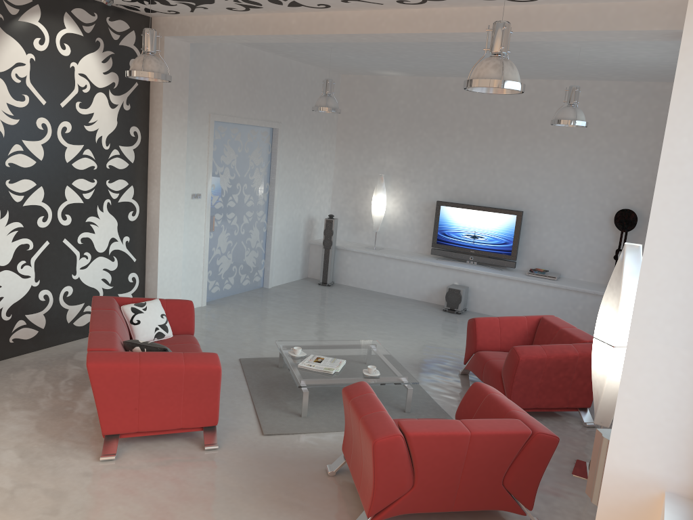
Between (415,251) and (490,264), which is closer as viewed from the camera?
(490,264)

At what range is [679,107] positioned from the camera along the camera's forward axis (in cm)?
193

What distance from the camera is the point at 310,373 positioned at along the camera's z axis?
17.4ft

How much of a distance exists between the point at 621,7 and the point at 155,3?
4.21 m

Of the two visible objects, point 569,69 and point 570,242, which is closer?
point 569,69

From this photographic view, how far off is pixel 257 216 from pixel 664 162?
750cm

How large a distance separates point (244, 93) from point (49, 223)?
335 cm

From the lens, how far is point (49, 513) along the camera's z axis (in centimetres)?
356

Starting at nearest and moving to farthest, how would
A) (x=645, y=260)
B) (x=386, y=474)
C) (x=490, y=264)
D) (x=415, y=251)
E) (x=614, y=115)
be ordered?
(x=645, y=260) → (x=386, y=474) → (x=614, y=115) → (x=490, y=264) → (x=415, y=251)

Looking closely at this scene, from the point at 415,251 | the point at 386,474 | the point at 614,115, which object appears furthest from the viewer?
the point at 415,251

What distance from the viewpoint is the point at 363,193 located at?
10.4 metres

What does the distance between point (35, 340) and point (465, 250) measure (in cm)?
611

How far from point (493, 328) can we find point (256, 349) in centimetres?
257

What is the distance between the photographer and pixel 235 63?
7.94 m

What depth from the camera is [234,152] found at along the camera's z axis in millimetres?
8366

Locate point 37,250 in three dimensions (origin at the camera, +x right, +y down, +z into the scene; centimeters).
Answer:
(-303, -10, 588)

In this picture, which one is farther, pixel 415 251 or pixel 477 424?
pixel 415 251

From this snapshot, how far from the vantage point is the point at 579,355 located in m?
5.30

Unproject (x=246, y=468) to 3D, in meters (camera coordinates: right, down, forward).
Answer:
(-0.70, 1.47, 4.24)

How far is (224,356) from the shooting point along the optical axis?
20.9 feet

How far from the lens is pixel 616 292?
168 inches

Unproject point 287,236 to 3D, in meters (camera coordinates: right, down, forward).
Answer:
(-0.95, -0.38, 9.72)

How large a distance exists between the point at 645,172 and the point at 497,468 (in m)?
6.23
